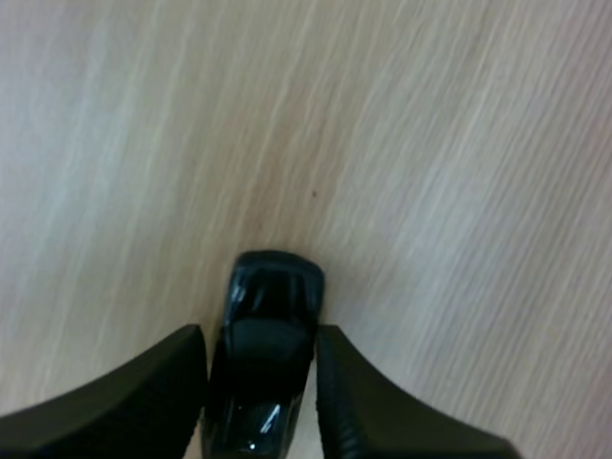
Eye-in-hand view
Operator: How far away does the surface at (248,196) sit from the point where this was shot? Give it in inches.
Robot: It's about 4.7 in away.
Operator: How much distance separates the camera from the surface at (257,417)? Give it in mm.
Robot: I'd estimate 106 mm.
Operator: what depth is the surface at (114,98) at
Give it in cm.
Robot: That's 11.3 cm.
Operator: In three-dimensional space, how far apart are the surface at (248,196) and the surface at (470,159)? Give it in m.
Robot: It comes to 0.070 m.
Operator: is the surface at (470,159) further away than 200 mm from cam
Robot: No.
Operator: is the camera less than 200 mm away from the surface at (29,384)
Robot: Yes.
